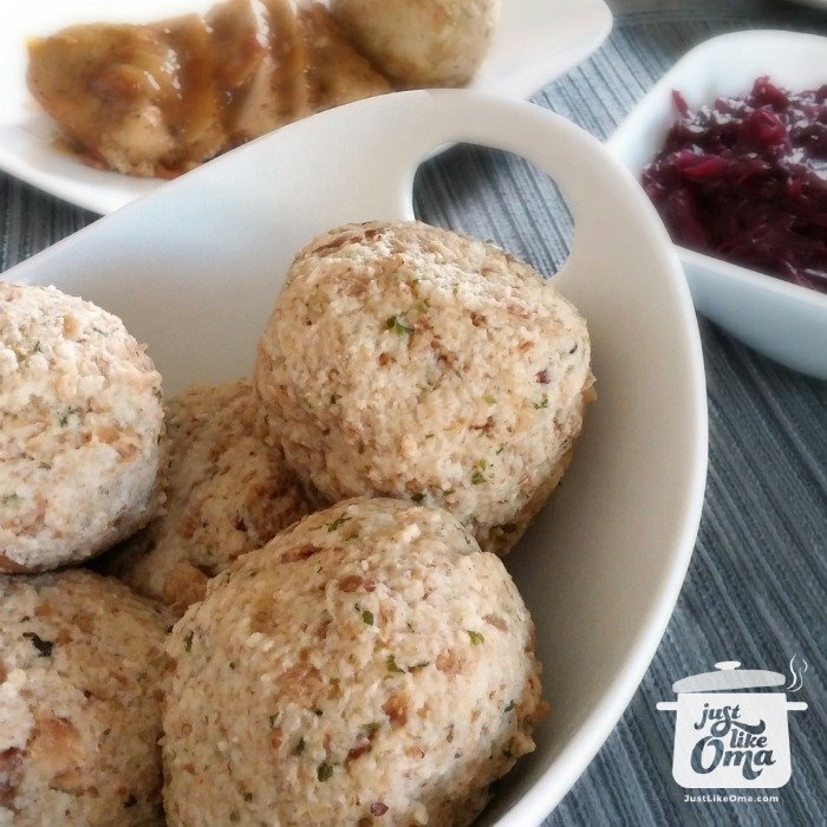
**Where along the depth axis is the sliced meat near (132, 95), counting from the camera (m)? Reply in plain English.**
The estimated depth of the sliced meat near (132, 95) from the camera is 0.470 m.

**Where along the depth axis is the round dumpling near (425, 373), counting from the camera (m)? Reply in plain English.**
The estimated depth of the round dumpling near (425, 373) from the camera is 0.276 m.

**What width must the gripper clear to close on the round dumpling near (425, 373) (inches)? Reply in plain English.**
The breadth of the round dumpling near (425, 373) is about 2.5 in.

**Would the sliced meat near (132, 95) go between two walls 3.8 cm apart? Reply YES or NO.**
NO.

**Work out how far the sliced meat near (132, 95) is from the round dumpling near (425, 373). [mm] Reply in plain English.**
The vector from the sliced meat near (132, 95) to the round dumpling near (425, 373) has a length of 237 mm.

